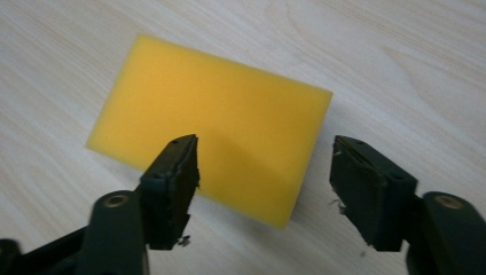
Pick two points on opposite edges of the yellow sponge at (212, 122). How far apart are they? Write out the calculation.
Actual size: about 11.2 cm
Opposite edges: (115, 84), (307, 161)
Apparent size = sqrt((307 - 115)^2 + (161 - 84)^2) = 207 px
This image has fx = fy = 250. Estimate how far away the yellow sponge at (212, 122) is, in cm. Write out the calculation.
Distance = focal length * actual size / apparent size = 250 * 11.2 / 207 = 13.5 cm
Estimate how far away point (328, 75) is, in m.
0.15
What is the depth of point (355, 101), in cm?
14.9
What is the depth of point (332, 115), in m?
0.15
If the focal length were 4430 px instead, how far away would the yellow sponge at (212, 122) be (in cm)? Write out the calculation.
Distance = focal length * actual size / apparent size = 4430 * 11.2 / 207 = 239.7 cm
